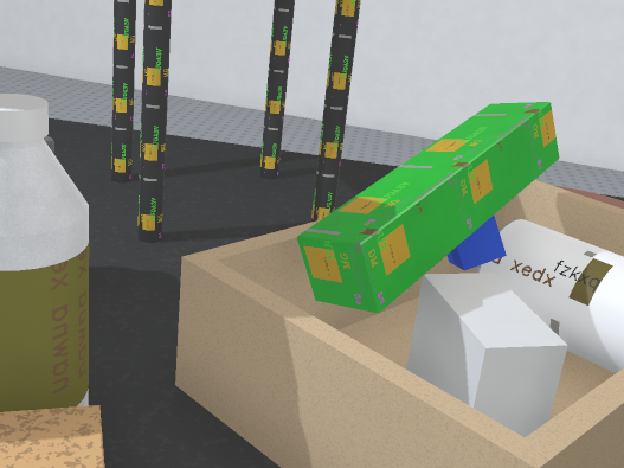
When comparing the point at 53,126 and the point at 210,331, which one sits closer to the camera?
the point at 210,331

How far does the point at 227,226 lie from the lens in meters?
0.634

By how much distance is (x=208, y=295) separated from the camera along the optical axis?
1.258 ft

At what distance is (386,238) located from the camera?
387 millimetres

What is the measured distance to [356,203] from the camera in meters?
0.422

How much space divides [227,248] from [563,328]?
206 mm

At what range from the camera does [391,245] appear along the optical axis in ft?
1.281

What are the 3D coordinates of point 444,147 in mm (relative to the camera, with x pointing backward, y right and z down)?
(-466, 78, -51)

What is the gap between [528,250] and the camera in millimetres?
488

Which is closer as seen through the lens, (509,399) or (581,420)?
(581,420)

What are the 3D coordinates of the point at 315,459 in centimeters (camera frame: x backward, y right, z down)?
(-35.0, 0.2, 9.9)

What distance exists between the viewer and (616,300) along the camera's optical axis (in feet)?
1.471

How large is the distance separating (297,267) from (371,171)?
1.274 ft

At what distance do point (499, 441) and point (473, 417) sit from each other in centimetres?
1.5

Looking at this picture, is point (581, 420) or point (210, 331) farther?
point (210, 331)

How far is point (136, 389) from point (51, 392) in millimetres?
67

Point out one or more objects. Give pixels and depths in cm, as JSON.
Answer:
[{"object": "box", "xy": [426, 206], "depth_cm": 40.9}, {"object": "block", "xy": [487, 348], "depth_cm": 36.2}, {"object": "bottle", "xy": [12, 271], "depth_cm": 32.2}]

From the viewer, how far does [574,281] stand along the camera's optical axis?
1.525ft
